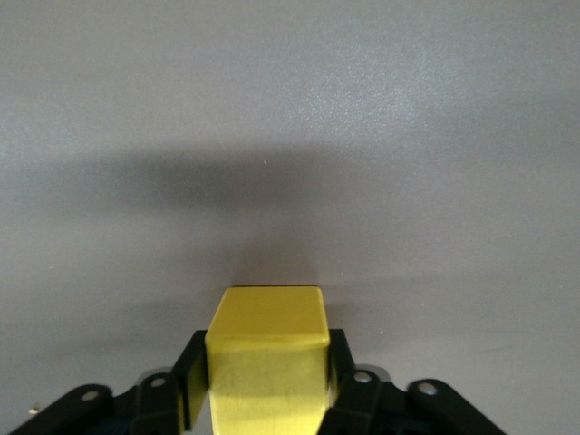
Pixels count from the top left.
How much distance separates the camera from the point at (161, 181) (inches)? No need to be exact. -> 7 in.
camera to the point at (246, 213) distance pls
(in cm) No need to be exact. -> Approximately 17 cm.
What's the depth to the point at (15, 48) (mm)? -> 156 mm from the camera.
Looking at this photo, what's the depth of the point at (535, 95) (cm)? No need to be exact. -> It's roughly 15 cm from the lens.
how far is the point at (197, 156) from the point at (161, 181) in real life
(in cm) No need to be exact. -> 2 cm
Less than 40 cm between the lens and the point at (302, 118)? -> Yep.
